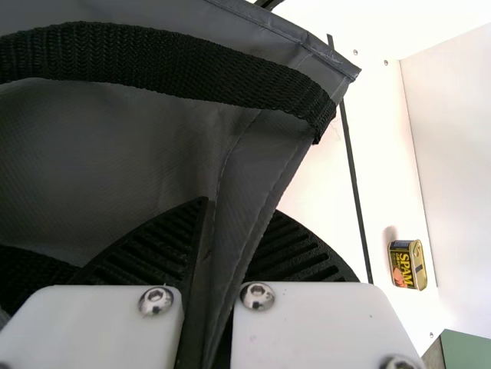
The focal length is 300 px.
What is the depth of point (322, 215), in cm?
50.4
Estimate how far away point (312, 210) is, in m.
0.490
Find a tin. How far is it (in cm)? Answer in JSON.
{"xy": [408, 266], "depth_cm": 58.8}
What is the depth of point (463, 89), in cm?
66.2
